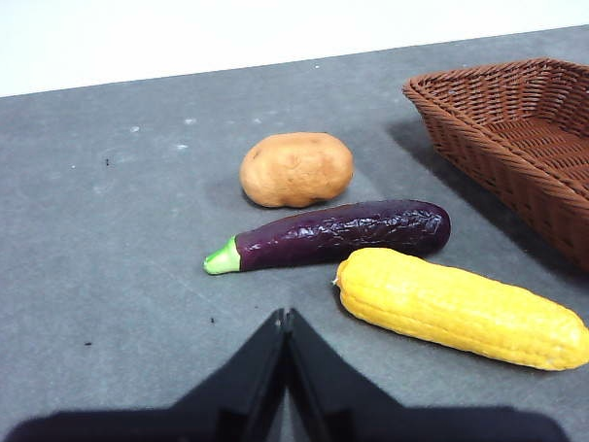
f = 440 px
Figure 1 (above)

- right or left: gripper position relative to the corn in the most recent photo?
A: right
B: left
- B
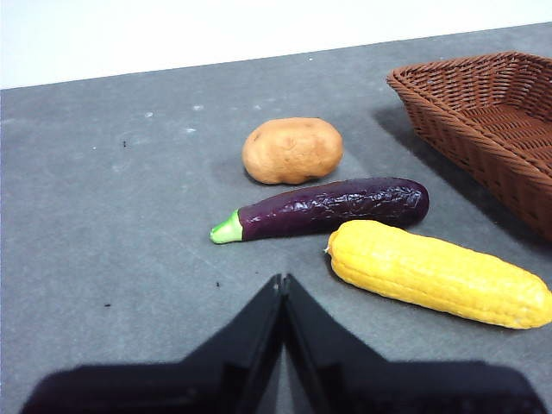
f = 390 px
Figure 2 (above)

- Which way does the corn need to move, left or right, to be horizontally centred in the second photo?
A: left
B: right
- A
